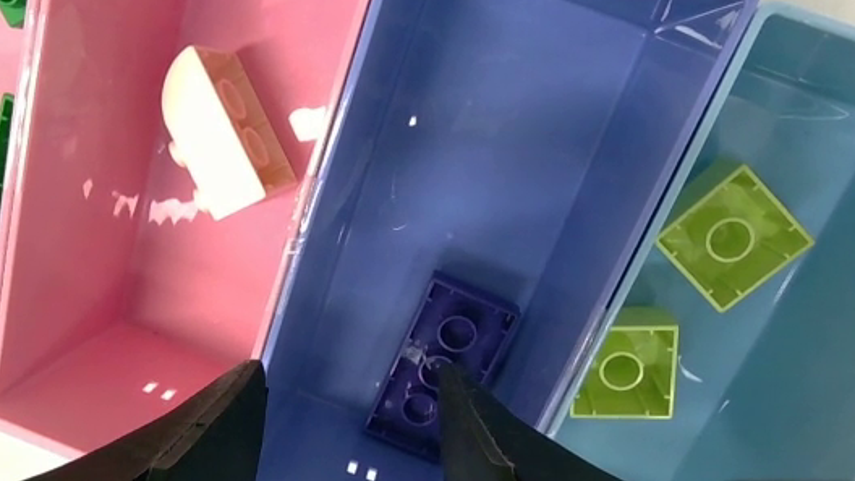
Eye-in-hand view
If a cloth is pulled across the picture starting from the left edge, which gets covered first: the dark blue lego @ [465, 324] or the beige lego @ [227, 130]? The beige lego
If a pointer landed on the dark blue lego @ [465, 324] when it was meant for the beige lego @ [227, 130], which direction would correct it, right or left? Left
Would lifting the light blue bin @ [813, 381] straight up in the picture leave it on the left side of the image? No
